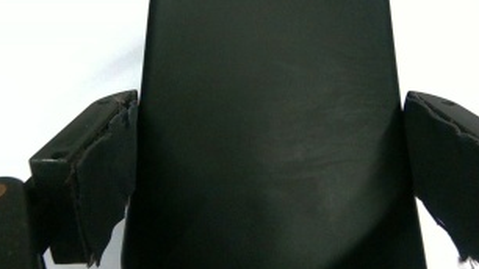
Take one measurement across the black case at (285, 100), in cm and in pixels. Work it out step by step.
Actual size ≈ 7.5 cm
Opposite edges: (141, 100), (399, 100)
Size in pixels = 399 − 141 = 258 px
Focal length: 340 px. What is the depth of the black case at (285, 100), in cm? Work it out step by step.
Distance = focal length × actual size ÷ size in pixels = 340 × 7.5 ÷ 258 = 9.9 cm
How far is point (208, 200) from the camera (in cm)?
9.1
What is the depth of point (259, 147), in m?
0.094
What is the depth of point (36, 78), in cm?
21.9
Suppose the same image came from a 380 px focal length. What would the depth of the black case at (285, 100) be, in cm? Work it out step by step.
Distance = focal length × actual size ÷ size in pixels = 380 × 7.5 ÷ 258 = 11.0 cm
